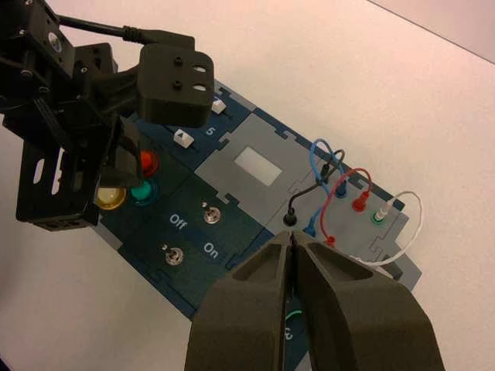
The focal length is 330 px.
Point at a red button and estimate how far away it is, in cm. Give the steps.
Position in the image: (152, 164)
Endpoints: (150, 151), (150, 177)
Size in the image = 177 - 151 = 26 px
Actual size: about 2.8 cm
Depth = focal length * actual size / size in the image = 330 * 2.8 / 26 = 35.5 cm
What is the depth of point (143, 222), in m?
0.329
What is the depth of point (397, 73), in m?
0.510
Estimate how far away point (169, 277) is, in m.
0.308
